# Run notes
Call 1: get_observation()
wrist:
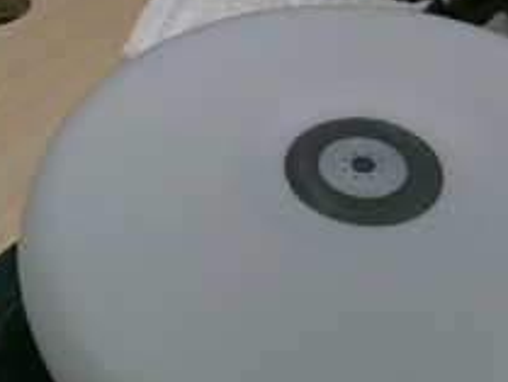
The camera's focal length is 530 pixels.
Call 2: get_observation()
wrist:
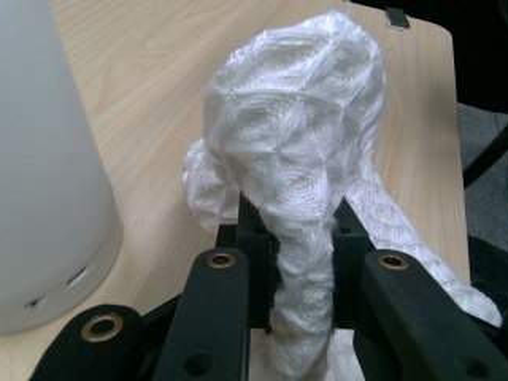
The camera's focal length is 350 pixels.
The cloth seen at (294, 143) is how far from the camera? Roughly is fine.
Maybe 8 centimetres.
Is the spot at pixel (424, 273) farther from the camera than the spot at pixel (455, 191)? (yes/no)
No.
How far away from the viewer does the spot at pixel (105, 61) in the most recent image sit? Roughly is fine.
Somewhere near 27 centimetres.
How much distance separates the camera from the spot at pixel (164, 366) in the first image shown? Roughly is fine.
4 centimetres.
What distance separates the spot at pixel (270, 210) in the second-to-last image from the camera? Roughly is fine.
Roughly 6 centimetres from the viewpoint.
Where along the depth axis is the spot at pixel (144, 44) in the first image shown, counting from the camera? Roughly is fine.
30 centimetres, roughly.
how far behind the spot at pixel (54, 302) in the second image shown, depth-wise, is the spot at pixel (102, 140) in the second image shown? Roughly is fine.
By about 8 centimetres.
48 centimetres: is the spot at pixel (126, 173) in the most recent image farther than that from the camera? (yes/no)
No.
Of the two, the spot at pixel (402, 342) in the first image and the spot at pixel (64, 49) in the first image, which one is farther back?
The spot at pixel (64, 49) in the first image is farther.
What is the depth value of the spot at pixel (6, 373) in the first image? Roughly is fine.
I'd estimate 7 centimetres.
